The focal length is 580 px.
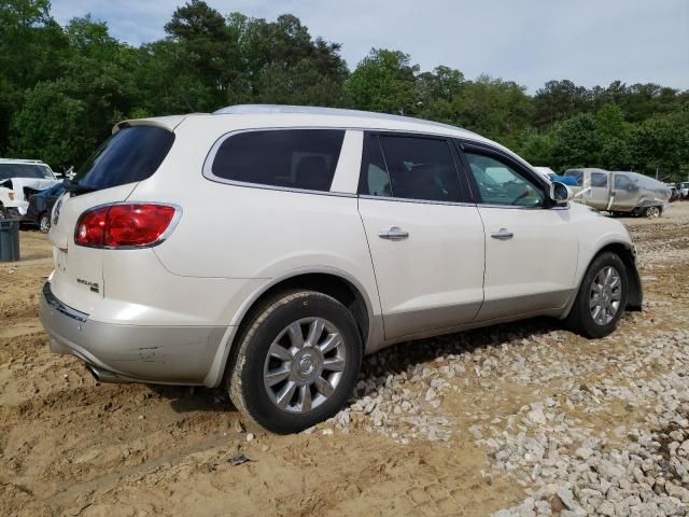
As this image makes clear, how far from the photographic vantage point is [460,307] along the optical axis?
3953mm

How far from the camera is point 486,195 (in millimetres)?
4219

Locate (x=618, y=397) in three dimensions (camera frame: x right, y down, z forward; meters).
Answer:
(1.81, 0.92, 3.83)

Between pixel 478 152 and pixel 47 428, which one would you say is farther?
pixel 478 152

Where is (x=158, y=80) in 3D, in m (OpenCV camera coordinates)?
(-17.02, -16.33, 53.16)

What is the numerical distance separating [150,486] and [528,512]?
1.78m

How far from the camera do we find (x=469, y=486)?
9.28 ft

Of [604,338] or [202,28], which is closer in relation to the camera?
[604,338]

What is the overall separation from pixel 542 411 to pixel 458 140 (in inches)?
76.1

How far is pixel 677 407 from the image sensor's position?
12.0ft

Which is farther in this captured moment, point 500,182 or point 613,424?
point 500,182

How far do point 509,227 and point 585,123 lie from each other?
45485mm

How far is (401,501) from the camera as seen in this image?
270cm

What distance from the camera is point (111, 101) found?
42938 millimetres

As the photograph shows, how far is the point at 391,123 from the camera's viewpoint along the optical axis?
3871 millimetres

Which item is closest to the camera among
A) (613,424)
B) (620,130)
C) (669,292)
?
(613,424)

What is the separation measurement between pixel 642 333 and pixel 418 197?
9.39ft

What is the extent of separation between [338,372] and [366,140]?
57.0 inches

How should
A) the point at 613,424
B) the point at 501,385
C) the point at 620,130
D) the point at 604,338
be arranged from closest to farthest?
1. the point at 613,424
2. the point at 501,385
3. the point at 604,338
4. the point at 620,130

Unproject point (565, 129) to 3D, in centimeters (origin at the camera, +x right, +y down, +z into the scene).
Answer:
(1729, -1006, 4534)

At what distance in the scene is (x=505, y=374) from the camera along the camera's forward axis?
14.0 feet

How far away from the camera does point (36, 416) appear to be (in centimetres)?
355

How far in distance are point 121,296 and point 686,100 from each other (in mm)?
91968
